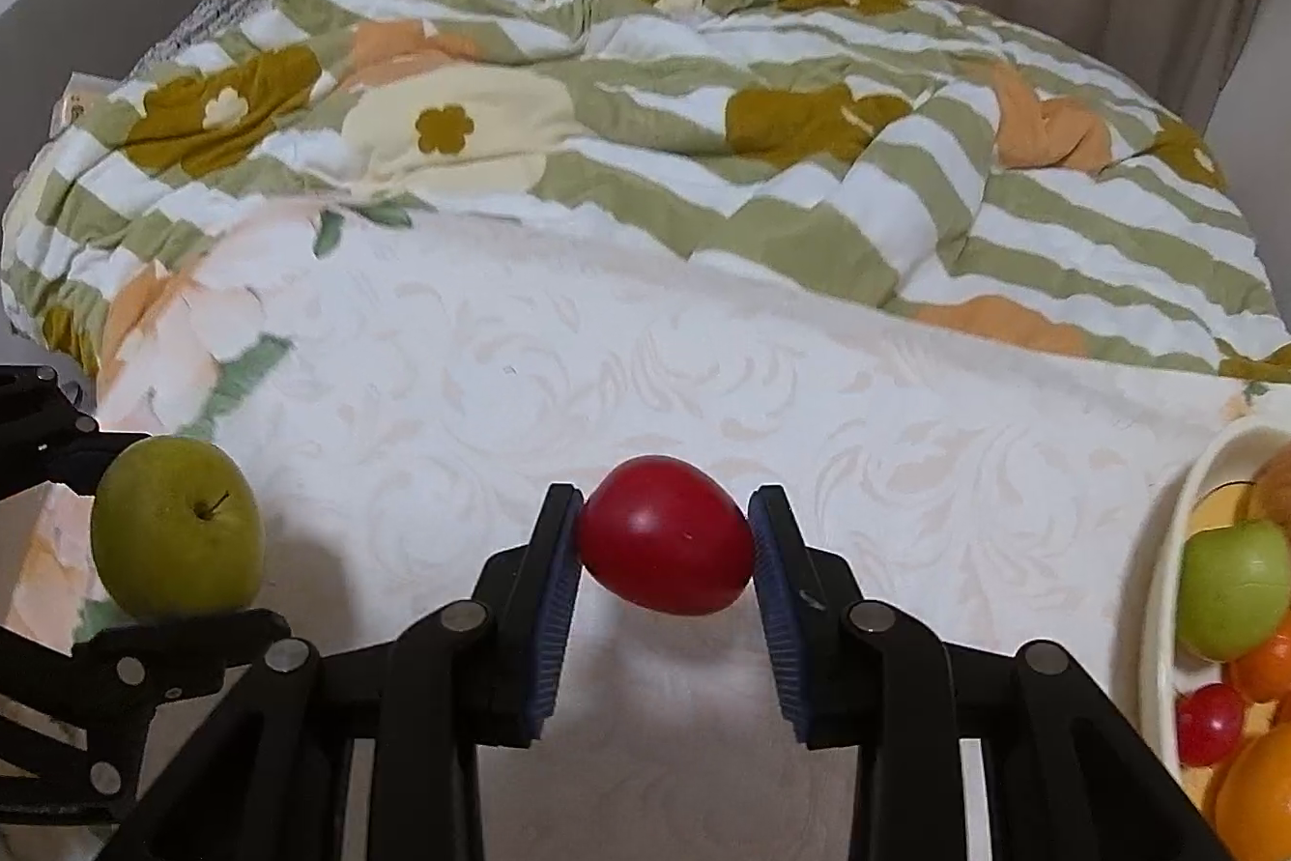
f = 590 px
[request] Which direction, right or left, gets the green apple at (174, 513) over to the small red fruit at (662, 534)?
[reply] Right.
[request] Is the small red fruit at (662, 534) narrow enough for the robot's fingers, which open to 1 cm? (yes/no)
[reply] No.
